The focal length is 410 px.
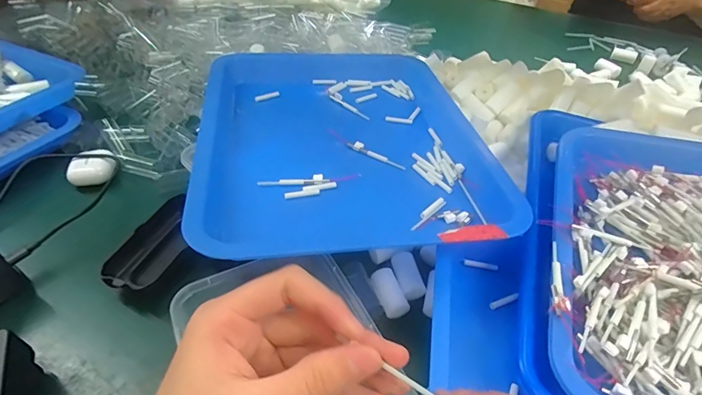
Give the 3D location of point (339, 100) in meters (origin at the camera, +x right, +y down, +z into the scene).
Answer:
(-0.014, -0.116, 0.486)

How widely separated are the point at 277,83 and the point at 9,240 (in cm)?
32.2

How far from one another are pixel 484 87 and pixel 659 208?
0.781 ft

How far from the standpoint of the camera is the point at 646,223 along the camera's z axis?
33.4 cm

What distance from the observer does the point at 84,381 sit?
0.297 m

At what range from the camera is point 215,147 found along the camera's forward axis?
357 millimetres

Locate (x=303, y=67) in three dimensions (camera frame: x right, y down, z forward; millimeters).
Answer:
(-61, -165, 521)

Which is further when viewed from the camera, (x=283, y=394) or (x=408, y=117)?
(x=408, y=117)

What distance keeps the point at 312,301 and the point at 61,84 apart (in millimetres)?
493

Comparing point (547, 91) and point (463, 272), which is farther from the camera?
point (547, 91)

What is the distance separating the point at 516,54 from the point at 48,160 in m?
1.103

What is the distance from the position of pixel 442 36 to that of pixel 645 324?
0.969 m

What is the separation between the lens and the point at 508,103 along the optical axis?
0.488 meters

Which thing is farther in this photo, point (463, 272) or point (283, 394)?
point (463, 272)

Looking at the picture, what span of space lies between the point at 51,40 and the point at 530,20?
1.092 metres

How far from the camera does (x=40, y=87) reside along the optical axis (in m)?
0.490

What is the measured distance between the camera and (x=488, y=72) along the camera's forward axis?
1.675ft

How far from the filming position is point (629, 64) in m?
0.748

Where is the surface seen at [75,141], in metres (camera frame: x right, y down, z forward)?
(-0.333, -0.068, 0.494)

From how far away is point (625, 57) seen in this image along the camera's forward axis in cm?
75.7

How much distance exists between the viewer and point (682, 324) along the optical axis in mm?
265

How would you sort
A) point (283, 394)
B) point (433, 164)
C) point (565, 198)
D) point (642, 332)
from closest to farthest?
point (283, 394), point (642, 332), point (565, 198), point (433, 164)

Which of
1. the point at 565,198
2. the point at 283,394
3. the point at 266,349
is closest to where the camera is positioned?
the point at 283,394
